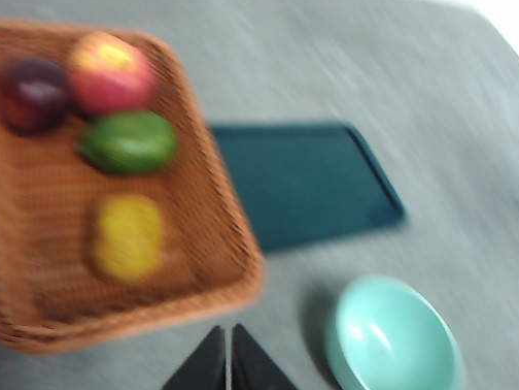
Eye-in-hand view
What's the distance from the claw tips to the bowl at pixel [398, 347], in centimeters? It measures 37.3 cm.
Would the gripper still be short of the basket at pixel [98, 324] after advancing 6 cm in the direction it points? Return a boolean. True
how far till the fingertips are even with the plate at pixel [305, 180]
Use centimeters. About 40.9 cm, forward only.
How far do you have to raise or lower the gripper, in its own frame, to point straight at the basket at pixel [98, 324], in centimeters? Move 9.0 cm down.
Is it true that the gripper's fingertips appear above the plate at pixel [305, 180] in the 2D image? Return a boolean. False.
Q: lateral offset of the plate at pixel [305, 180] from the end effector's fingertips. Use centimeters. It's 8.5 cm right.
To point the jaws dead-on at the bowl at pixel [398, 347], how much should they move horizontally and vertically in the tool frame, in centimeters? Go 16.0 cm right and 19.4 cm down.
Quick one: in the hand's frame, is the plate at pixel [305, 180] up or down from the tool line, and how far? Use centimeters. The gripper should go 6.5 cm down.
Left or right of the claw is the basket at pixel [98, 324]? The answer is left.
